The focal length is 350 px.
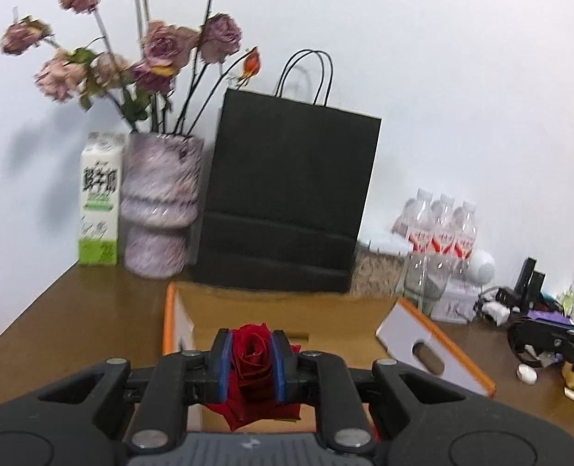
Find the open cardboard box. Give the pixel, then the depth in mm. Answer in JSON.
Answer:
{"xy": [292, 313], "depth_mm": 453}

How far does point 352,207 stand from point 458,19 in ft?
1.68

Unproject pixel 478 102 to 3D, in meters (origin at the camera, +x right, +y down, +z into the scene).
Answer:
(0.426, -0.289, 0.640)

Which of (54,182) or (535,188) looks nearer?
(54,182)

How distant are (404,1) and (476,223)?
509 mm

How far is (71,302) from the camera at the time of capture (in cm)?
41.6

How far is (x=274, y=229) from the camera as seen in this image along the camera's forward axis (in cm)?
55.4

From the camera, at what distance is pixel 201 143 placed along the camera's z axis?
1.760ft

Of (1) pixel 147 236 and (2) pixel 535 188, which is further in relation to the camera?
(2) pixel 535 188

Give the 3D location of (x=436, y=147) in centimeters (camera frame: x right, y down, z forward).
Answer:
(31.3, -17.9, 66.0)

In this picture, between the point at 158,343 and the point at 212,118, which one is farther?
the point at 212,118

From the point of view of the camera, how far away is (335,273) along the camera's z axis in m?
0.58

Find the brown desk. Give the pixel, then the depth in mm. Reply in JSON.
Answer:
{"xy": [79, 313], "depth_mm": 397}

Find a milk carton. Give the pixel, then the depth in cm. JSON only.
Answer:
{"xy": [100, 202], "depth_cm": 51.9}

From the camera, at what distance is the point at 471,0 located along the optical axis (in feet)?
1.87

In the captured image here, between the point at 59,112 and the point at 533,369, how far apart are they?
1.02 m

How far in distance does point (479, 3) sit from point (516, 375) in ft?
2.53

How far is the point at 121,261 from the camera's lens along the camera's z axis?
582 millimetres

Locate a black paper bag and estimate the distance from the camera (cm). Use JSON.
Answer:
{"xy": [288, 193], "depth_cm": 54.4}

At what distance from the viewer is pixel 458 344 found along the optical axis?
1.724ft

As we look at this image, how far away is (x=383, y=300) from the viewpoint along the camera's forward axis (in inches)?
19.25
